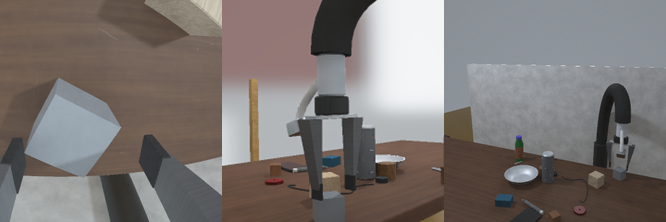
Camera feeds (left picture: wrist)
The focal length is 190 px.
What distance is point 83,102 from the camera at? No need to be exact. Answer: Roughly 108mm.
What distance is point 113,206 from the camera at? No need to be exact. Answer: Roughly 431mm.
What distance is point 139,57 from the camera at? No need to be exact. Answer: Roughly 139mm.
What distance is the block at pixel 71,130 from the camera at? No need to be exact. Answer: Roughly 102mm.
